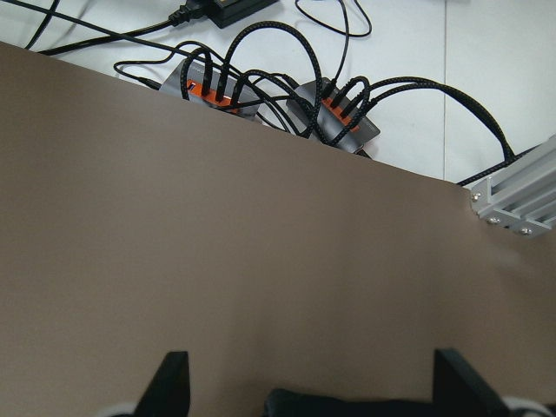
Quick one: depth of point (316, 246) in cm? No need to be exact. Write numbers in words. thirty-two centimetres
Depth to the aluminium post @ (512, 195), please. Use cm. No need to be exact. Write numbers in words. thirty-four centimetres
Judge whether point (369, 215) lies more than 57 centimetres away from the camera. (Y/N) N
Depth comparison between point (466, 223) and point (115, 40): which is farther? point (115, 40)
Find which of point (35, 70) and point (347, 147) lies farther from the camera. point (347, 147)
